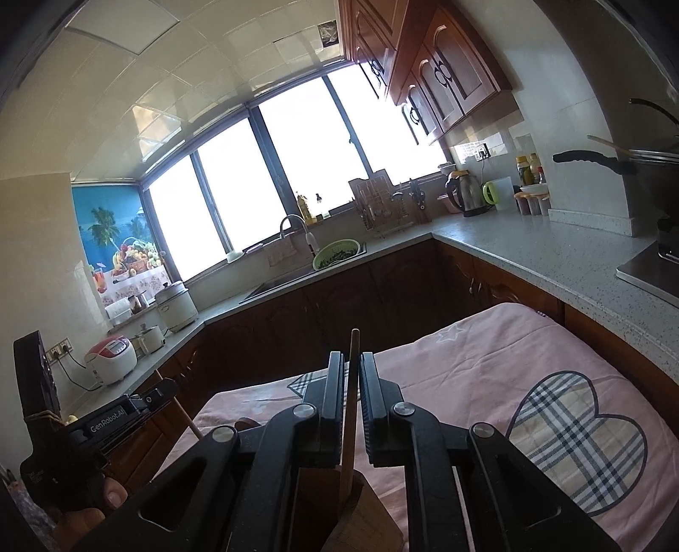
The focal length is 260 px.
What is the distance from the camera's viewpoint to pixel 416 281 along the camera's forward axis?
132.4 centimetres

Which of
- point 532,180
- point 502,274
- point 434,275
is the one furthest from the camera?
point 434,275

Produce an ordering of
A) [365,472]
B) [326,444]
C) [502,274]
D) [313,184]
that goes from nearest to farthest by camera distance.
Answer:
[326,444] < [365,472] < [502,274] < [313,184]

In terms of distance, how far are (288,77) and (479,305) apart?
7.023 feet

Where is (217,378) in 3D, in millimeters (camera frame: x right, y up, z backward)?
(-779, -535, -1397)

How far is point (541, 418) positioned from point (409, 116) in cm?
186.1

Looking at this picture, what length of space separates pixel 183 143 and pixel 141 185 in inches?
25.50

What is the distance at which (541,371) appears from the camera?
272mm

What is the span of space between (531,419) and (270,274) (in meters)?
1.920

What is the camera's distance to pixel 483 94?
621 millimetres

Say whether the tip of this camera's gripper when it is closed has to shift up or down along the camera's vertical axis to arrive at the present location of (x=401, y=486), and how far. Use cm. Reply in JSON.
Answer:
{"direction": "down", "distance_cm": 18.1}

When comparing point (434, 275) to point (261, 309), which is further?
point (261, 309)

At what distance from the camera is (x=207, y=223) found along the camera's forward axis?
2.050m

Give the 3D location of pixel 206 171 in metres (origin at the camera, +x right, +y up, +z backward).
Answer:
(-1.235, 1.066, -1.921)

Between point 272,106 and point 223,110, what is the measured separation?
0.438 meters

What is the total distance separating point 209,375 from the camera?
135.0cm

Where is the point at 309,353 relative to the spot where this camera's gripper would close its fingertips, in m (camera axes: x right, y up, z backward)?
(-0.207, -0.330, -1.362)

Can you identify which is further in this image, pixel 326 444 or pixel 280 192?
pixel 280 192

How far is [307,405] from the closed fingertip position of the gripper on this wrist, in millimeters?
53

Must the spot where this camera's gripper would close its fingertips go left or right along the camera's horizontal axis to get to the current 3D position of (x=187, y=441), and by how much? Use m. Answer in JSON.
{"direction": "left", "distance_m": 0.346}

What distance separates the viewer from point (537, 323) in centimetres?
36.2

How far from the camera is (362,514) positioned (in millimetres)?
119

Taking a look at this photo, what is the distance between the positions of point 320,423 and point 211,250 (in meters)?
2.409

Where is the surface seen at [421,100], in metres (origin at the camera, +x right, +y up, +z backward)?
(0.433, 1.080, -1.144)

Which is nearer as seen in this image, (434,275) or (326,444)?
(326,444)

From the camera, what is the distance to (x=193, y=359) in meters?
1.269

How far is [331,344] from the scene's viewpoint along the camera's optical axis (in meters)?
1.464
